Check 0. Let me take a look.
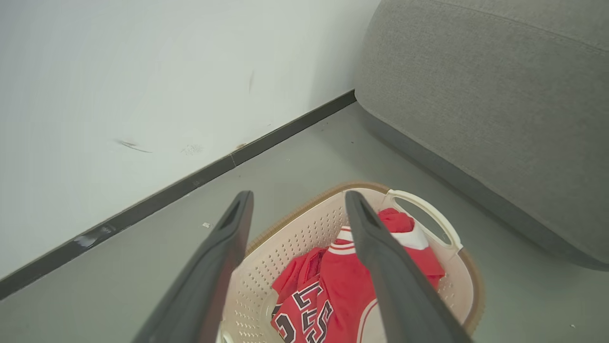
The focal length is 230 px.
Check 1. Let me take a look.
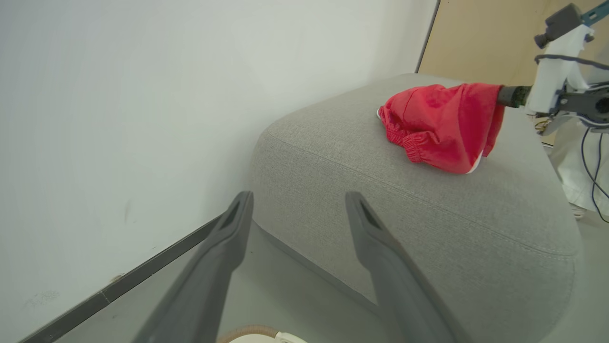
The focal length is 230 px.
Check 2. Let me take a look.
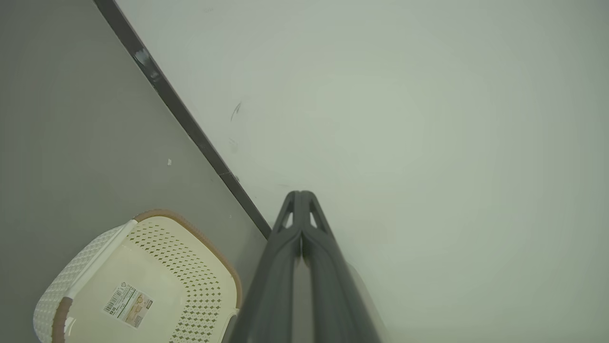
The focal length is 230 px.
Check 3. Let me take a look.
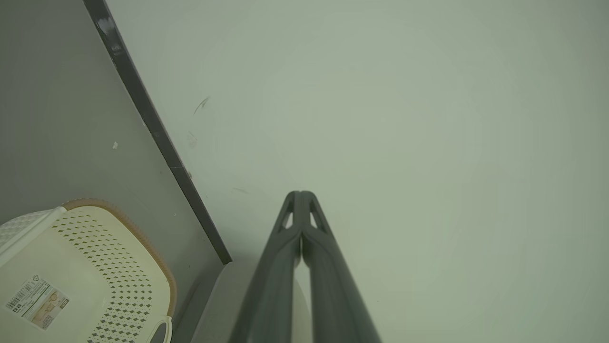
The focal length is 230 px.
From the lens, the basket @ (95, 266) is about 40.5 centimetres away.
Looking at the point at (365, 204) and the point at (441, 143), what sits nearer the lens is the point at (441, 143).
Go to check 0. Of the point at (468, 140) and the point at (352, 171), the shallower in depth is the point at (468, 140).
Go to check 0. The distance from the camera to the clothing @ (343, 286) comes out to 31.6 centimetres.
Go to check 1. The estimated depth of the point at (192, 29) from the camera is 37.3 centimetres.
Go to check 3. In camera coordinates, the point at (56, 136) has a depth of 38.5 centimetres.
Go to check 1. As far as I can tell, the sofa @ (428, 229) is 29.6 centimetres from the camera.
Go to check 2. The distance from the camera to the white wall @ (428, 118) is 49.8 centimetres.
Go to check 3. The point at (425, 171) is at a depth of 55.4 centimetres.
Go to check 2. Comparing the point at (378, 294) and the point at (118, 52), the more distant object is the point at (378, 294).
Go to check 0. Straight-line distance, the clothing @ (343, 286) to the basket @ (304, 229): 9.3 centimetres.
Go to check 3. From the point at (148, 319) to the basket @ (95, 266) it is 13.6 centimetres.
